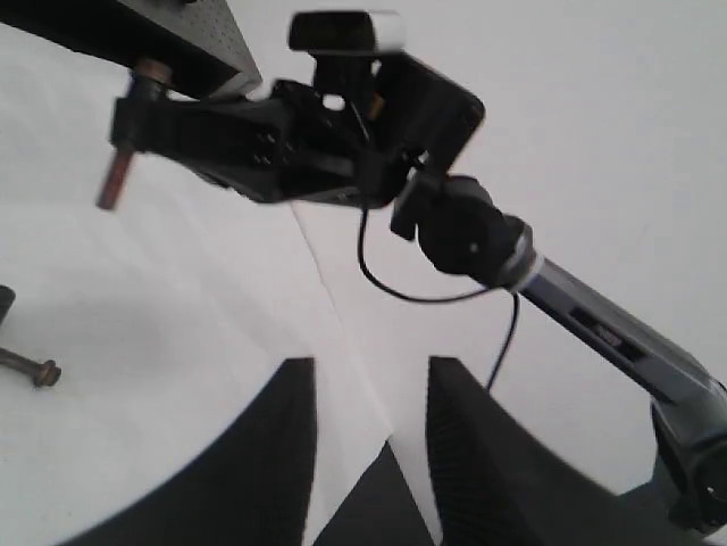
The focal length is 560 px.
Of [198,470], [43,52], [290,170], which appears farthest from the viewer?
[43,52]

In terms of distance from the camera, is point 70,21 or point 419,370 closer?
point 70,21

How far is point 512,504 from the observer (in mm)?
66

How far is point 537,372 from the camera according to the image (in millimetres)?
789

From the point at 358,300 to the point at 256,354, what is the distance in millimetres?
268

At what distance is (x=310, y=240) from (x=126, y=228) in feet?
1.28

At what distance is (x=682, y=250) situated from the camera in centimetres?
71.9

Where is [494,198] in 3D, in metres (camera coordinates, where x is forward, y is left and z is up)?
(0.797, -0.185, 0.071)

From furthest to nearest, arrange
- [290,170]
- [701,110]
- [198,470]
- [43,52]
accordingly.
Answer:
[701,110]
[43,52]
[290,170]
[198,470]

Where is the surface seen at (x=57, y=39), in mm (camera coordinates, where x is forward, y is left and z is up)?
(587, 318, 217)

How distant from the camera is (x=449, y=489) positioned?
0.316 ft

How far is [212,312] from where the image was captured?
60.4 centimetres

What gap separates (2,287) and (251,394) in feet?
0.92

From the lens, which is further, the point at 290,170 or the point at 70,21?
the point at 70,21

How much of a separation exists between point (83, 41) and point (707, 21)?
735 mm

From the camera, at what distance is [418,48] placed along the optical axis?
2.712ft

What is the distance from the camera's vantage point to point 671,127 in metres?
0.71

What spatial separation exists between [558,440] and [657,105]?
465 mm

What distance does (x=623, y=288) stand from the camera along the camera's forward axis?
2.445 ft

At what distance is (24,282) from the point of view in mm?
418

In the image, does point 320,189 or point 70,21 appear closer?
point 320,189

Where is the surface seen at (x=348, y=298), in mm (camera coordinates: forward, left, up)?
(886, 26, -79)

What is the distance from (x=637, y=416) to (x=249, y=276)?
1.770ft
